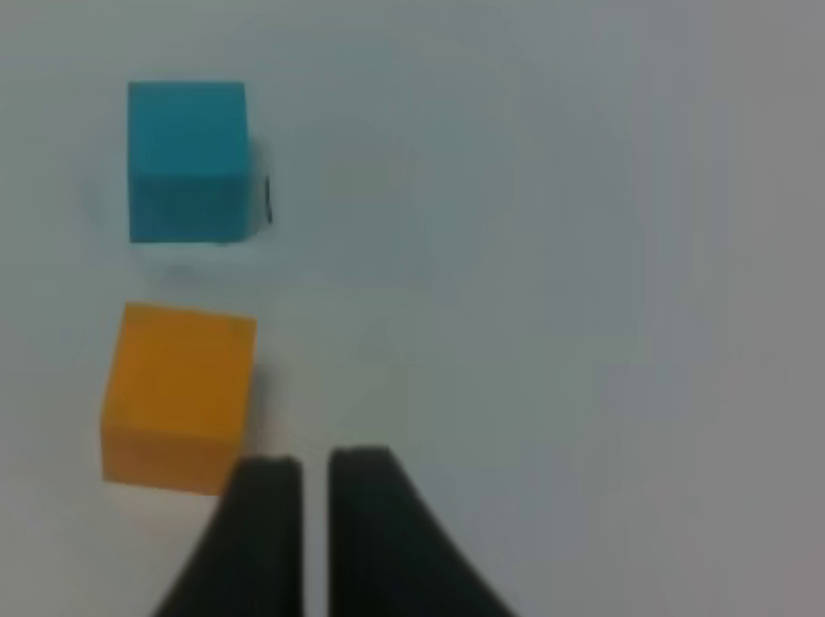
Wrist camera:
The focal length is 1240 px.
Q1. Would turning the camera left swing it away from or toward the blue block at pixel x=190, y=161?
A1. toward

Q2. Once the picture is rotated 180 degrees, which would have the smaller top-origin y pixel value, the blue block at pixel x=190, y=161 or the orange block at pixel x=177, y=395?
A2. the orange block

